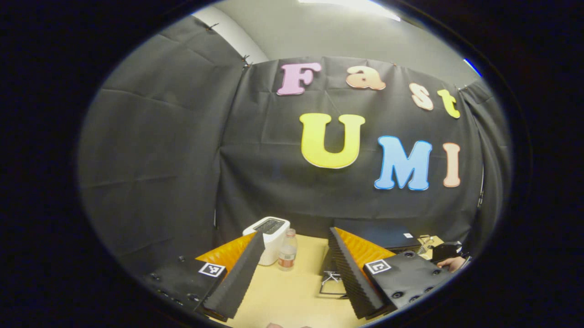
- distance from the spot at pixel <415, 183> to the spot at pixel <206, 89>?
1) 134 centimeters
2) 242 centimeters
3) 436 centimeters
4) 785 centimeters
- 1
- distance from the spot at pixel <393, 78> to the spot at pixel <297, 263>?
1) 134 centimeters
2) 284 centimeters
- 1
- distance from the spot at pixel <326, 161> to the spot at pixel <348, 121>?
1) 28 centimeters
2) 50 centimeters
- 1
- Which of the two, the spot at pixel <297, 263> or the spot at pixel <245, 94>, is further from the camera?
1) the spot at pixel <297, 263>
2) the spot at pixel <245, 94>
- 2
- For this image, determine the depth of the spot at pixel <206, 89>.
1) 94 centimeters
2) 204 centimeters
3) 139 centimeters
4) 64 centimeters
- 4
